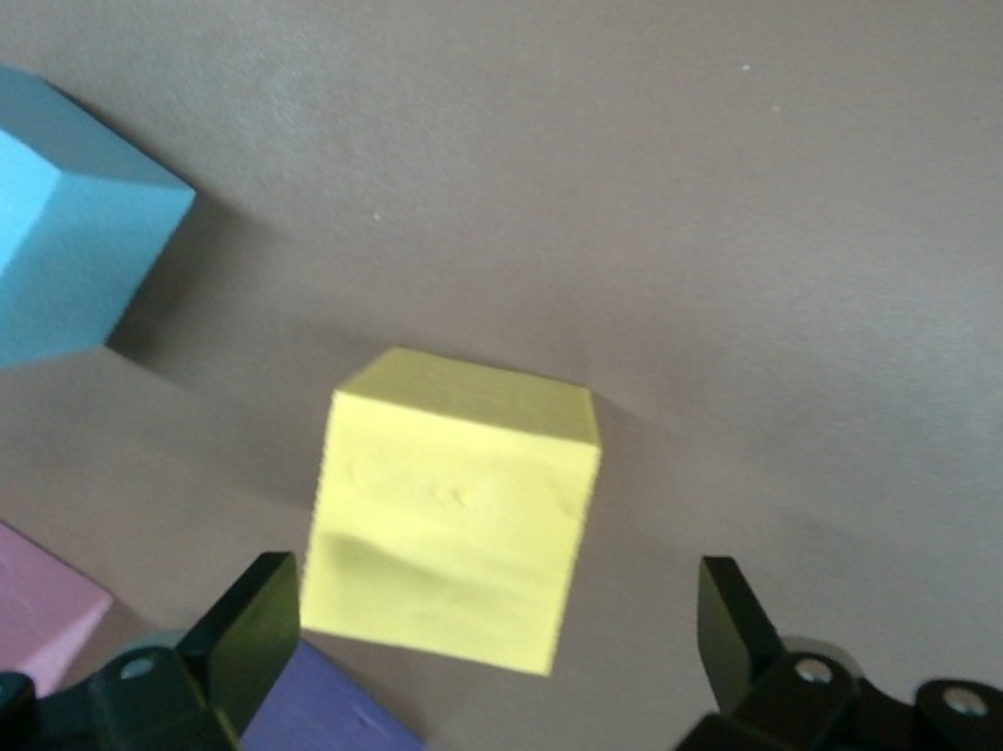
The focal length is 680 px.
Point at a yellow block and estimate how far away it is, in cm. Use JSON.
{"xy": [458, 477], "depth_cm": 15.9}
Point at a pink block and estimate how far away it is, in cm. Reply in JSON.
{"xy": [36, 609], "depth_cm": 20.7}
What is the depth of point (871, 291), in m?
0.210
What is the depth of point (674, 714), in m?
0.232
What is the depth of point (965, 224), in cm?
20.7
